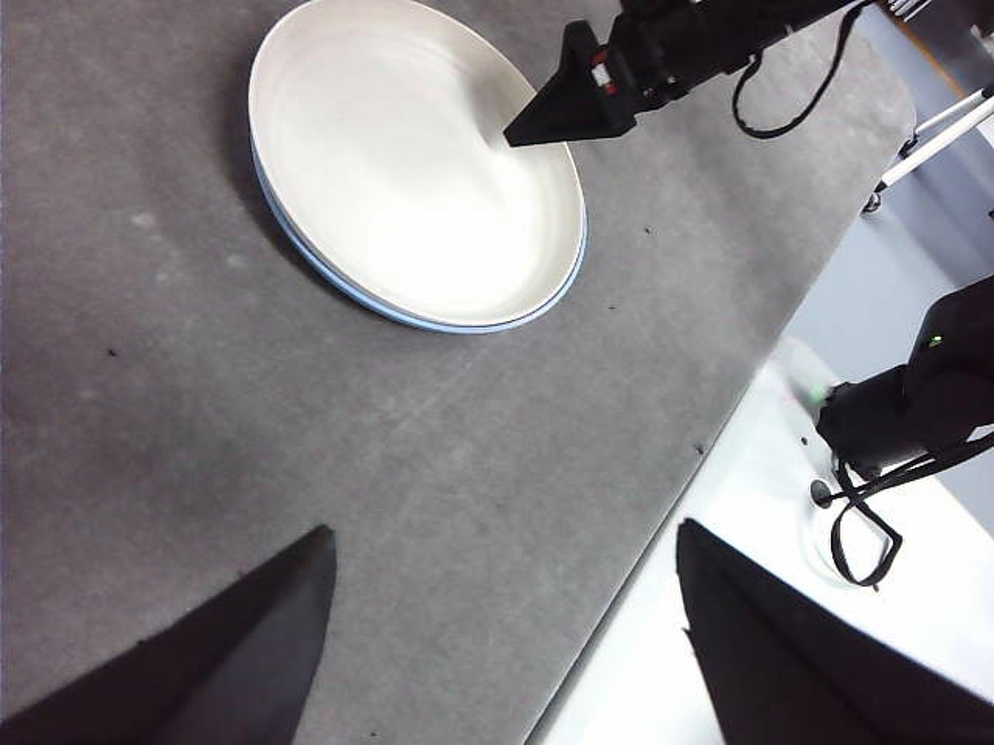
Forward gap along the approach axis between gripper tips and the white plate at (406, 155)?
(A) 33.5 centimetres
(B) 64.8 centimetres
A

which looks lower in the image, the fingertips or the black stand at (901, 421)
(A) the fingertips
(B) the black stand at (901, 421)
A

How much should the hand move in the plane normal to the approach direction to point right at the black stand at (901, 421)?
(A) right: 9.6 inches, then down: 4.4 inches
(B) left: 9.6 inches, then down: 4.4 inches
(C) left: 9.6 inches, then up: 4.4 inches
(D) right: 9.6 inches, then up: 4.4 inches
A

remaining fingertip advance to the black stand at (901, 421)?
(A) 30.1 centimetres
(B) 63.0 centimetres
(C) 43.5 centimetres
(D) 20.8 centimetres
A

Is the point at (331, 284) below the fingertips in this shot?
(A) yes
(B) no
B

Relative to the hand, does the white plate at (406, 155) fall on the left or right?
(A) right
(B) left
B

